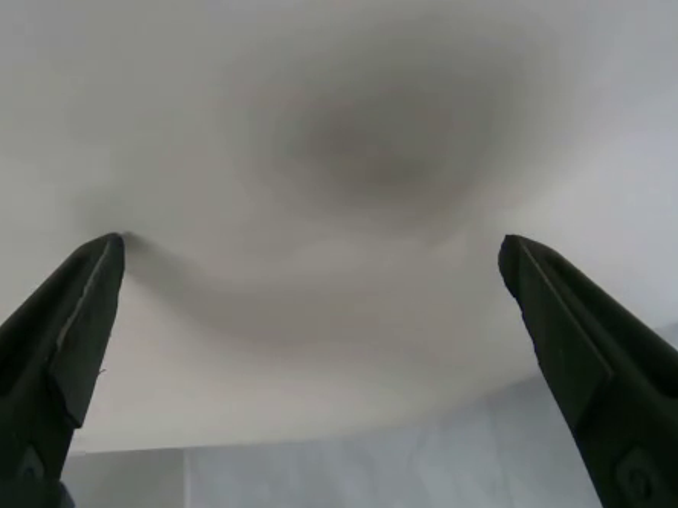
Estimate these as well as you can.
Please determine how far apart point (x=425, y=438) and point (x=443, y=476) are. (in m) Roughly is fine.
That's roughly 0.05 m.
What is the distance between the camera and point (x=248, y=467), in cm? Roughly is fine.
That's 87 cm.
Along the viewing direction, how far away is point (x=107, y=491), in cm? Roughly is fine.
Maybe 74 cm.
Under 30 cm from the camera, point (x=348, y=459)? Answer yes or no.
no
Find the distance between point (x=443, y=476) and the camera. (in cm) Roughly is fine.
Roughly 69 cm.
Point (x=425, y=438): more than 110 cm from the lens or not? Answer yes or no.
no
